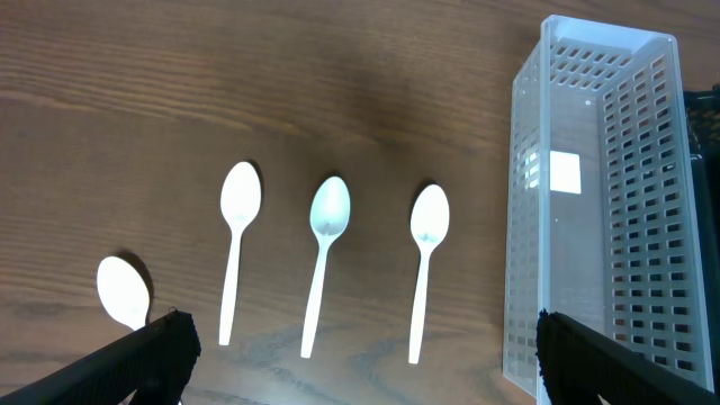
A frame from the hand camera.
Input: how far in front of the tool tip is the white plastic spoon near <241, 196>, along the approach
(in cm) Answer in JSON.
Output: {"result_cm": 24.4}
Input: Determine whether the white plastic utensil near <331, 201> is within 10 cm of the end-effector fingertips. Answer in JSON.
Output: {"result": false}
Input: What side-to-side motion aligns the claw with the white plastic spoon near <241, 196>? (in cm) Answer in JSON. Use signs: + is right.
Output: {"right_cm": -11.5}
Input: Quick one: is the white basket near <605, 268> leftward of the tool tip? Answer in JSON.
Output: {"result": false}
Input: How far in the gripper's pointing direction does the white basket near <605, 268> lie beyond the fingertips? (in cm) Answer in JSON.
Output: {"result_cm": 22.9}
